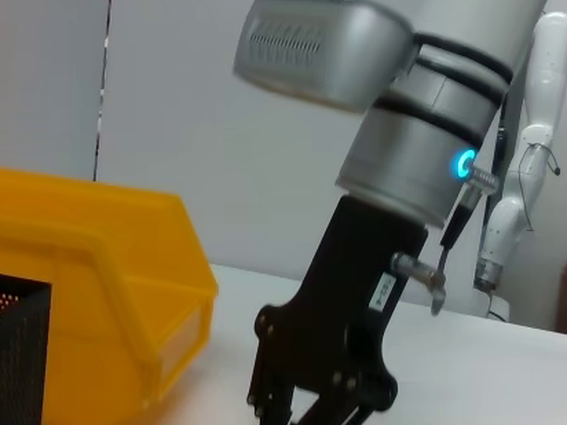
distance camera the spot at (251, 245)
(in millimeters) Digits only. 862
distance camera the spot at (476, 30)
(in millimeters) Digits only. 379
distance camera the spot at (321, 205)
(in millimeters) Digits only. 839
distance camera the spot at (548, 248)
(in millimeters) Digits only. 2816
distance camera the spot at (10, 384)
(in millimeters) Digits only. 340
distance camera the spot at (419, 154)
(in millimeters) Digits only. 378
